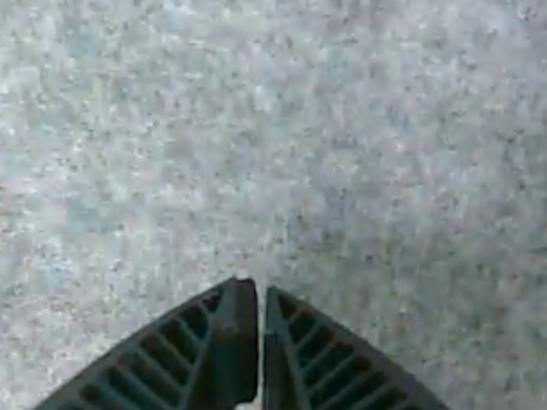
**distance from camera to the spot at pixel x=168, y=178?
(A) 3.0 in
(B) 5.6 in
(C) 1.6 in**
B

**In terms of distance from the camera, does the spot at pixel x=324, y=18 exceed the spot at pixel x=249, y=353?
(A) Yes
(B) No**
A

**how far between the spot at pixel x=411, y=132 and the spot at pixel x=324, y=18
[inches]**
1.0 in

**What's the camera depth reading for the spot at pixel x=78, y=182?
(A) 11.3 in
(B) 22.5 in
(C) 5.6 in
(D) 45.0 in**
C

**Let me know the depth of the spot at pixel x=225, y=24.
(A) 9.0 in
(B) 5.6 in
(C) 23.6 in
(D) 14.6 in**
B

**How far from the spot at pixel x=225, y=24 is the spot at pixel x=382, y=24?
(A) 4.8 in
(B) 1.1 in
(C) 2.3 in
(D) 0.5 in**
B

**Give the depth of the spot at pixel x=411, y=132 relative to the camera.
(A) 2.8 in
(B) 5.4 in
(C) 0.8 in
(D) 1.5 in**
B

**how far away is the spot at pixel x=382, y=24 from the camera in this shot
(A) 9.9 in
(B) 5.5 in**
B

